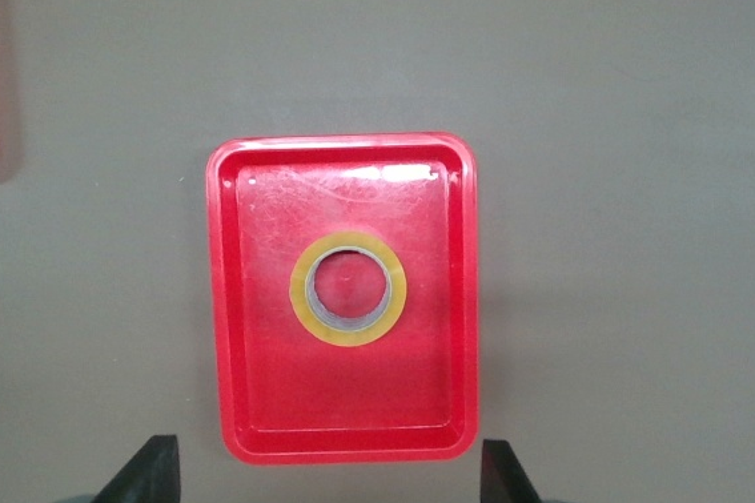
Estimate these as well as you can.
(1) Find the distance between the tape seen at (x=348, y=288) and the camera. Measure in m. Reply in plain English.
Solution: In camera coordinates, the tape seen at (x=348, y=288) has a depth of 0.545 m.
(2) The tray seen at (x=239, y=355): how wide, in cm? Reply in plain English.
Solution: To fit around the tray seen at (x=239, y=355), the fingers should spread 26.6 cm.
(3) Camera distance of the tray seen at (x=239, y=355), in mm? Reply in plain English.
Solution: In camera coordinates, the tray seen at (x=239, y=355) has a depth of 538 mm.
